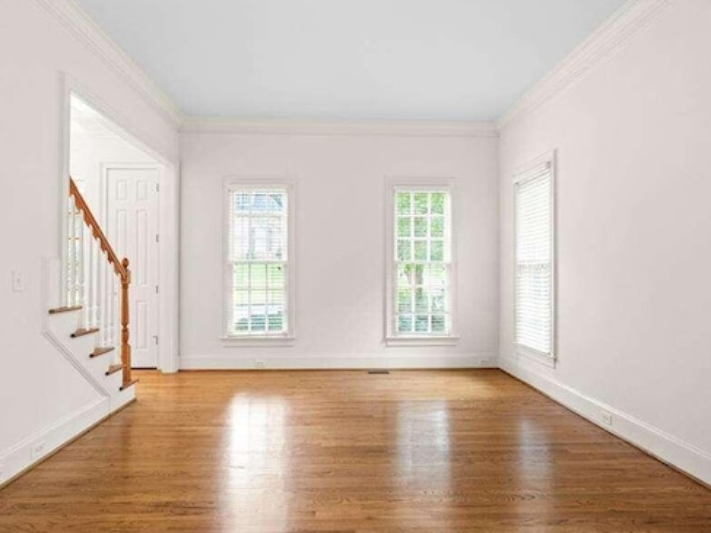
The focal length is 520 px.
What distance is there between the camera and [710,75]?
9.68 feet

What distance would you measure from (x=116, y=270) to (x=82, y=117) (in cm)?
220

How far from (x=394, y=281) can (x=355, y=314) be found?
0.64 metres

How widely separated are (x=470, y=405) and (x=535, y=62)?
3109 millimetres

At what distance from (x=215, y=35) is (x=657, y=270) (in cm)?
361

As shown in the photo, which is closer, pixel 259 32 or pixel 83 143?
pixel 259 32

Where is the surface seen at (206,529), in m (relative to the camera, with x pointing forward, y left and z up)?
(2.41, 0.70, -1.23)

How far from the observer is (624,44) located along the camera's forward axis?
3772 millimetres

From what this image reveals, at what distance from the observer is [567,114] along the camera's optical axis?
15.2ft

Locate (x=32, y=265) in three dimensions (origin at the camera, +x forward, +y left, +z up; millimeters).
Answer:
(3210, 2025, 9)

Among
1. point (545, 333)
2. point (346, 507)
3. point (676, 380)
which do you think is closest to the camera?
point (346, 507)

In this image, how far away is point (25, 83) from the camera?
10.3ft

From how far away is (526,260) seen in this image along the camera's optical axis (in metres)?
5.65

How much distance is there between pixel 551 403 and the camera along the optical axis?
4.75m

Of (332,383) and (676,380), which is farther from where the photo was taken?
(332,383)

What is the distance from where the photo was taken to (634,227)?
365cm

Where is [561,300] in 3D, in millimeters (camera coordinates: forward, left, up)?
(4808, -1907, -311)

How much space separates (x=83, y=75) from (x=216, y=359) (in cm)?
352

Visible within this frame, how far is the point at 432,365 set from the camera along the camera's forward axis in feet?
21.0

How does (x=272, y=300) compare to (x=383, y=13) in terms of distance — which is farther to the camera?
(x=272, y=300)

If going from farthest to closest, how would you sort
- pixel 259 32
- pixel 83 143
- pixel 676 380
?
pixel 83 143
pixel 259 32
pixel 676 380

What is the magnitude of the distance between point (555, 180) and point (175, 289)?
4.31 m

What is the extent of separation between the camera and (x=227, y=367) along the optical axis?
6.24m
